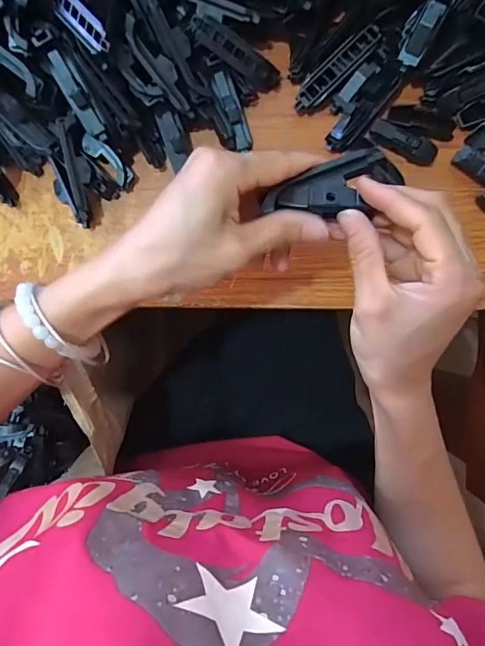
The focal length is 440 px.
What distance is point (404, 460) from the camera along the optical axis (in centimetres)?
28.2

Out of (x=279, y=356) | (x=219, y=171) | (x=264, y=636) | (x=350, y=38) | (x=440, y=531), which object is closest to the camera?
(x=264, y=636)

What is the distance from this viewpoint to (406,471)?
283mm

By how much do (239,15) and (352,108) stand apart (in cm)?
10.6

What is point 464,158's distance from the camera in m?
0.330

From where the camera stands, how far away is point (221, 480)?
294 mm

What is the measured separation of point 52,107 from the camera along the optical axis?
0.329 m

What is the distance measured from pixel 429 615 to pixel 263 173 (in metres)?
0.213

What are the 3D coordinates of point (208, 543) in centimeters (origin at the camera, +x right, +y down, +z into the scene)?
(-1.5, 10.1, 19.9)

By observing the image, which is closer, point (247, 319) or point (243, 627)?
point (243, 627)

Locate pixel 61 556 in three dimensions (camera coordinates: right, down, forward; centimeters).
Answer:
(-7.4, 9.5, 17.8)

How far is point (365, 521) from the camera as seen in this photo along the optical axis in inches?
9.33

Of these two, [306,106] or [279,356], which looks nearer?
[306,106]

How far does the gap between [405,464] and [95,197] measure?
304mm

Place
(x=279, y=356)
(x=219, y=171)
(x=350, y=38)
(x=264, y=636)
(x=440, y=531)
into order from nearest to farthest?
(x=264, y=636) < (x=219, y=171) < (x=440, y=531) < (x=350, y=38) < (x=279, y=356)

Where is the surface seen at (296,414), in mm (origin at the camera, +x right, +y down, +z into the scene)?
(54, 90, 433)

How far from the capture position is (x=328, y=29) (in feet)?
1.088

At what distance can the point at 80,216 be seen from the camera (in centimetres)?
34.3

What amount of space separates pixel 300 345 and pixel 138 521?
10.49 inches

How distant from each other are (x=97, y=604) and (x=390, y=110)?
14.45 inches

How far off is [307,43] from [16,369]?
311 millimetres

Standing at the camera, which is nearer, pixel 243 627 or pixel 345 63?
pixel 243 627

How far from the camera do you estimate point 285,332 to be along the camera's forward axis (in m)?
0.446
